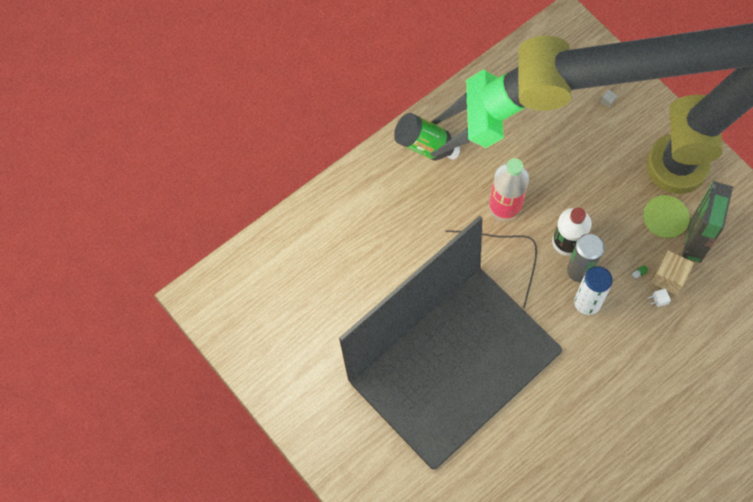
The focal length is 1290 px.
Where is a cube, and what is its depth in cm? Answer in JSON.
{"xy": [672, 273], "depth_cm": 249.8}
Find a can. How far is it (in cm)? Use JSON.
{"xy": [593, 290], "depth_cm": 240.2}
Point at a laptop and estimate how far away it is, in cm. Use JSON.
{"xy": [445, 351], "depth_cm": 247.9}
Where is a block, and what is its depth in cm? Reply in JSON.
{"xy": [609, 98], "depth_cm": 267.9}
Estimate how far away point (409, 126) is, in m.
2.524
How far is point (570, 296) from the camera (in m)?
2.537
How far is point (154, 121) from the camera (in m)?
3.690
